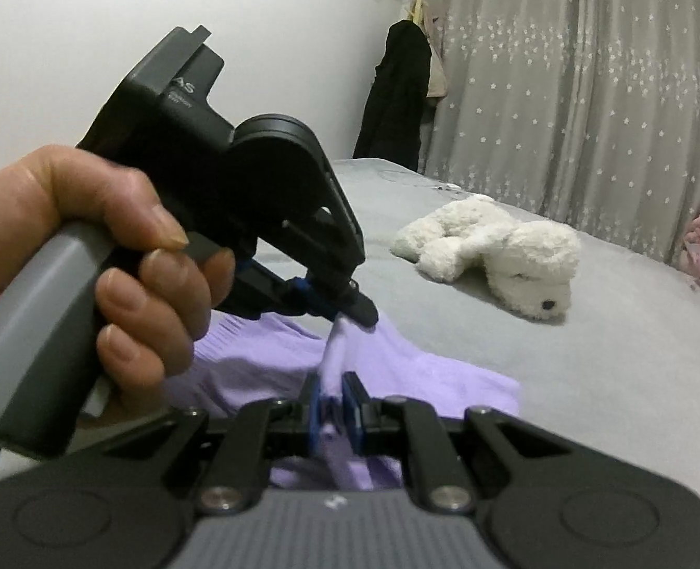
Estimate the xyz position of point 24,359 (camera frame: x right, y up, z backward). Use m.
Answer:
(-0.086, -0.020, -0.075)

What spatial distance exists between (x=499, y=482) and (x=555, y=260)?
424 millimetres

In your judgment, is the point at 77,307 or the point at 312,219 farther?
the point at 312,219

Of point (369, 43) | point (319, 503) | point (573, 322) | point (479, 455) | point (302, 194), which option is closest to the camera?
point (319, 503)

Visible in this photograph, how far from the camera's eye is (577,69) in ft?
6.198

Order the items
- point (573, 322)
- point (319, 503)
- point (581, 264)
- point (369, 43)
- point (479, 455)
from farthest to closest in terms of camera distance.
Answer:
1. point (369, 43)
2. point (581, 264)
3. point (573, 322)
4. point (479, 455)
5. point (319, 503)

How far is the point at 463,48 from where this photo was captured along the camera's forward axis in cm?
237.5

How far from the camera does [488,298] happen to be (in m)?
0.474

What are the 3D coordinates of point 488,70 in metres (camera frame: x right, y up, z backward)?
(0.981, 1.499, -2.308)

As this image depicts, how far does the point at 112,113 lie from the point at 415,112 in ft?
9.356

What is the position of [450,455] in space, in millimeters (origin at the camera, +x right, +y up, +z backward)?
(20, -34, -70)

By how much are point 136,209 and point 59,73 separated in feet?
5.366

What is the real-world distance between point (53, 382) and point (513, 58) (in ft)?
9.454

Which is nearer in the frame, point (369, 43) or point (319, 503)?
point (319, 503)

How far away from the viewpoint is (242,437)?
7.7 cm

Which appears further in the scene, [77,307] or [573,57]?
[573,57]

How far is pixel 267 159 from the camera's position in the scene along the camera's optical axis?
13.3cm

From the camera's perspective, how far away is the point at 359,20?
7.464ft

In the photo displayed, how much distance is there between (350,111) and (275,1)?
0.998 m

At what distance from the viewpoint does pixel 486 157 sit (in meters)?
2.502

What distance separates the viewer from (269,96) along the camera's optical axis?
6.383ft

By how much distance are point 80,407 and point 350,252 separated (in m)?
0.132

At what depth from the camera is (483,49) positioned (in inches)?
89.56
